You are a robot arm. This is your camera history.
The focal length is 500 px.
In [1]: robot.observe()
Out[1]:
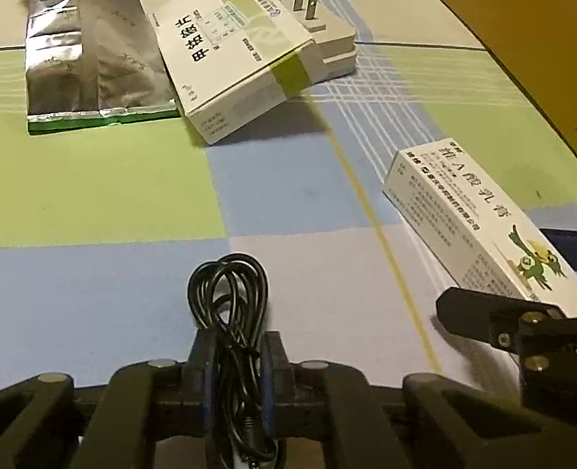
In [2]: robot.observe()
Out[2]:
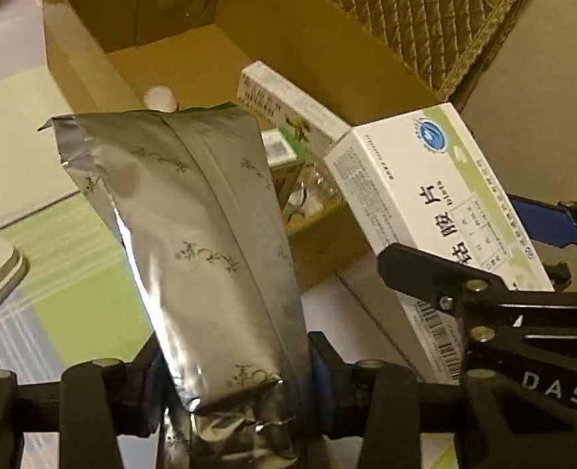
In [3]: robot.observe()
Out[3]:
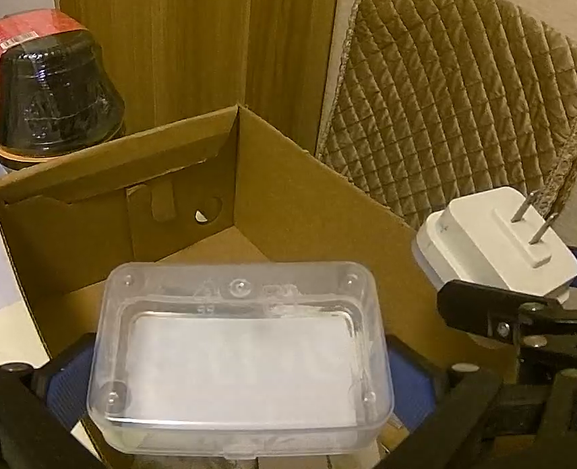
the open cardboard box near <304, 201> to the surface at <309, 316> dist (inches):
9.4
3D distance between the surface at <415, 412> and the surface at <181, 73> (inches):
26.6
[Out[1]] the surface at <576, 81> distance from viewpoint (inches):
11.7
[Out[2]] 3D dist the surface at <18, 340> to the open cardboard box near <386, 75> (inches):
13.9
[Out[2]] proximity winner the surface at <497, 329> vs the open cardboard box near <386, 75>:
surface at <497, 329>
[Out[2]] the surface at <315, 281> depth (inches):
15.2
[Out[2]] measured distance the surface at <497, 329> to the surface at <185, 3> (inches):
19.1
